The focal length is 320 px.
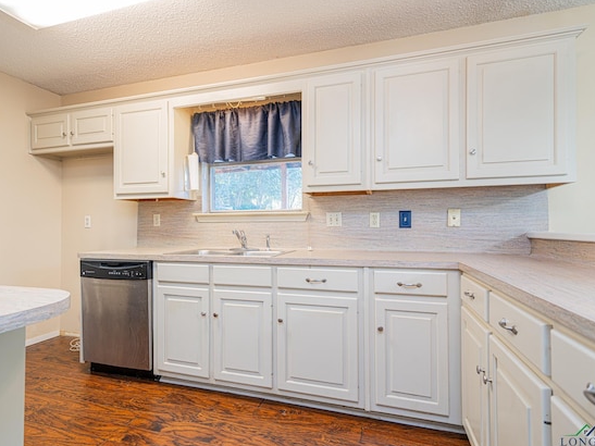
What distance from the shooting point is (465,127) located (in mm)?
1950

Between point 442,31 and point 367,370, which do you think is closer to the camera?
point 367,370

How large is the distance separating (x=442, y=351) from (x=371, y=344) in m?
0.36

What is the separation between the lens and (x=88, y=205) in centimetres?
313

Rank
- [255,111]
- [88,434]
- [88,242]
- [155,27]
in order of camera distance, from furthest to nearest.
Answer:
[88,242] → [255,111] → [155,27] → [88,434]

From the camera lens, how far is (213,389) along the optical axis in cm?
212

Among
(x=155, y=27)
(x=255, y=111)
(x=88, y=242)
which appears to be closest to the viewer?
(x=155, y=27)

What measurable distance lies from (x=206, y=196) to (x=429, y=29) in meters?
2.18

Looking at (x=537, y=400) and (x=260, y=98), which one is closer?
(x=537, y=400)

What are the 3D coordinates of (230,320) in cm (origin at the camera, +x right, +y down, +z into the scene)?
(-44, 63, 203)

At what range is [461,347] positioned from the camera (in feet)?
5.51

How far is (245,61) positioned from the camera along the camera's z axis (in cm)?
266

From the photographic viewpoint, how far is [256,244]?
8.73 feet

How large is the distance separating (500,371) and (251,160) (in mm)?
2202

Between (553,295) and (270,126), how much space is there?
2111 mm

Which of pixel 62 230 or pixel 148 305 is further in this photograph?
pixel 62 230

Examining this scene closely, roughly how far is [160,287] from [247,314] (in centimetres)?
67

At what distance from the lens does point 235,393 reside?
6.79ft

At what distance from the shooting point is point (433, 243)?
7.54 ft

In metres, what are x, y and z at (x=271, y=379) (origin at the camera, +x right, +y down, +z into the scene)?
(-0.17, 0.96, 1.96)

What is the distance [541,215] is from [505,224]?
21 centimetres

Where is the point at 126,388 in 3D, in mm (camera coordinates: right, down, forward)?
(-1173, 1135, 2127)

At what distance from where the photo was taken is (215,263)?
2060 mm
